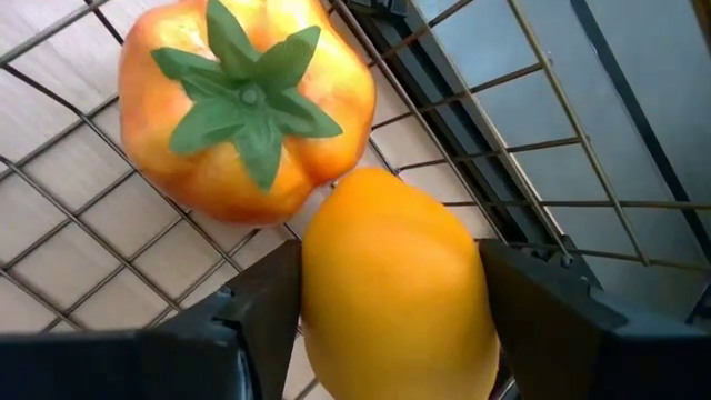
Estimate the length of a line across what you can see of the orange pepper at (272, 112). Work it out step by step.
Actual size ≈ 6.9 cm
Opposite edges: (120, 112), (372, 112)
Size in the image = 372 − 120 = 252 px
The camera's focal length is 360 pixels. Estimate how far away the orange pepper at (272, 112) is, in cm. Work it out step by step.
Depth = focal length × actual size ÷ size in the image = 360 × 6.9 ÷ 252 = 9.9 cm
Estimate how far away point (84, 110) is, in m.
0.139
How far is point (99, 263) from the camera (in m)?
0.144
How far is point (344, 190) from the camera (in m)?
0.106
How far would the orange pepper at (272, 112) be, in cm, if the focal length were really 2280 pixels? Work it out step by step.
Depth = focal length × actual size ÷ size in the image = 2280 × 6.9 ÷ 252 = 62.4 cm
